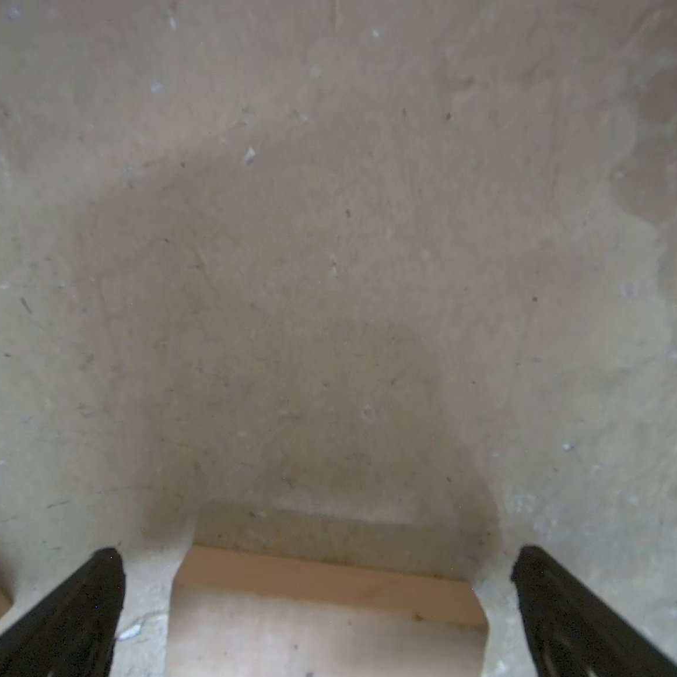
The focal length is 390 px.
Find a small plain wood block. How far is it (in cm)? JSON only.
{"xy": [281, 628], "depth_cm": 9.3}
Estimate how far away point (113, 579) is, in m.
0.090
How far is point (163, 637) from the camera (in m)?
0.108
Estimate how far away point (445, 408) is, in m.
0.101
